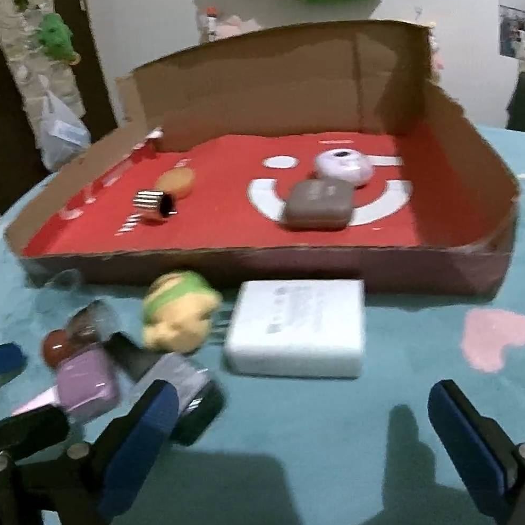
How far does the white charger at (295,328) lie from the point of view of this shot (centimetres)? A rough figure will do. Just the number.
14
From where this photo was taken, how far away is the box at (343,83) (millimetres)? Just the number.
304
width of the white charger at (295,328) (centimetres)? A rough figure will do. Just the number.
6
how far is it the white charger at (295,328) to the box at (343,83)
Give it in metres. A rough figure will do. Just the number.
0.30
